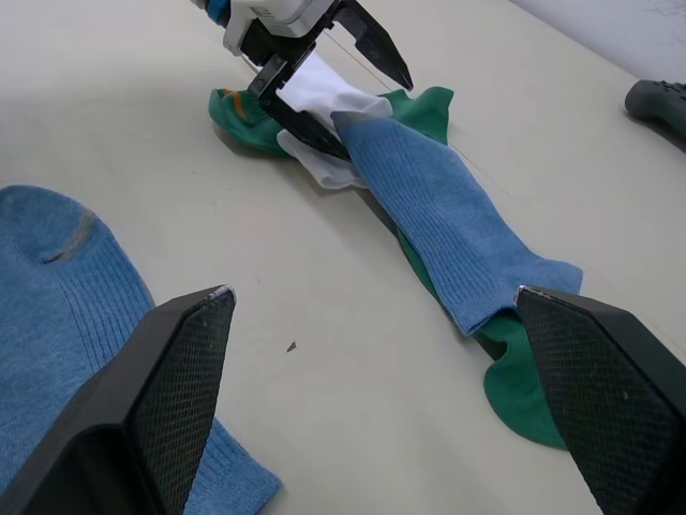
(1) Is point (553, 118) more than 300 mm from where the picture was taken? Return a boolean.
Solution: true
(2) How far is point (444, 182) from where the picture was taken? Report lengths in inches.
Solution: Its depth is about 11.7 in.
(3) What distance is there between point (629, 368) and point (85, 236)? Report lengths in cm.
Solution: Close to 25.3 cm.
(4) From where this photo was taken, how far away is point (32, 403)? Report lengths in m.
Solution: Somewhere near 0.173 m.
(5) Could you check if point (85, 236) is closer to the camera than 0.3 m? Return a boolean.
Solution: true
